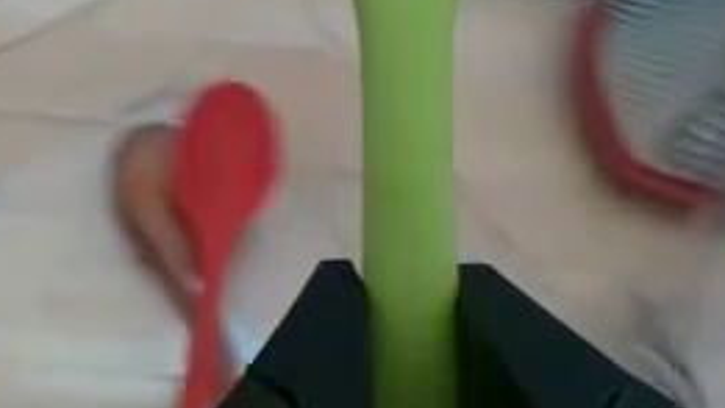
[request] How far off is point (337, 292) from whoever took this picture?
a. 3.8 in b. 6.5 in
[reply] a
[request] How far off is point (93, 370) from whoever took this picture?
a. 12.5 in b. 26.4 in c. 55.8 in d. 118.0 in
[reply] a
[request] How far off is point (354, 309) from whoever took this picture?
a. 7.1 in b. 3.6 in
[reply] b
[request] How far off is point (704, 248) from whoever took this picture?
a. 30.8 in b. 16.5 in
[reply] b
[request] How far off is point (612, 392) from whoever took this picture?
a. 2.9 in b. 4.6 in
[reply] a
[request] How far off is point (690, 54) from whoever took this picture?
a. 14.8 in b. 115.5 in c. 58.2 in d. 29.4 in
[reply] a
